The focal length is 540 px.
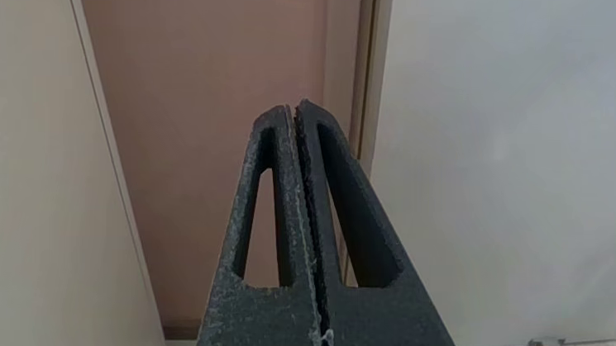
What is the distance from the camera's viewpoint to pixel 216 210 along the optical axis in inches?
30.50

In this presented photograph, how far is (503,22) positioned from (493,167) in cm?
18.5

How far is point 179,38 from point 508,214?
46.0cm

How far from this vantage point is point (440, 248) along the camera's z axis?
2.434 feet

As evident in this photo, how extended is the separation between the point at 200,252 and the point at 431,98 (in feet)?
1.44

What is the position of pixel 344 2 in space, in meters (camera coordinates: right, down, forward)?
(0.037, -0.178, 0.558)

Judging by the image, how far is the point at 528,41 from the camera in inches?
21.66

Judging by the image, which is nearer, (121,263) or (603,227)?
(121,263)

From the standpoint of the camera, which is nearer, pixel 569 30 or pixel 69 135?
pixel 69 135

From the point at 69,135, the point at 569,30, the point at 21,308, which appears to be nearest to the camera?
the point at 21,308

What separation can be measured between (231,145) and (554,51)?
383 millimetres

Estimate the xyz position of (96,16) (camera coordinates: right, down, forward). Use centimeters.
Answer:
(-23.7, -17.6, 57.0)

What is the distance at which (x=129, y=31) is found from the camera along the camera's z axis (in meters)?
0.59

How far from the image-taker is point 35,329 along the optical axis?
1.187ft

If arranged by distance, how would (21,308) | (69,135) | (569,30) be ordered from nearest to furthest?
(21,308) < (69,135) < (569,30)

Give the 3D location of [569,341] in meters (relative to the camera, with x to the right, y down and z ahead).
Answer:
(0.412, 0.268, 0.915)

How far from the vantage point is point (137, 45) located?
0.60 m

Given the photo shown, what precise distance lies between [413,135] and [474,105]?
2.79 inches

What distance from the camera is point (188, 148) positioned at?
0.70 metres

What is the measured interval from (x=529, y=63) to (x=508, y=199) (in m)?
0.19

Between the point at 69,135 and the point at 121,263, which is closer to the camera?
the point at 69,135

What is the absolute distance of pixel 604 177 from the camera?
68.0 cm

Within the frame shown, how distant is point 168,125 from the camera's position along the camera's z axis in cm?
67.4
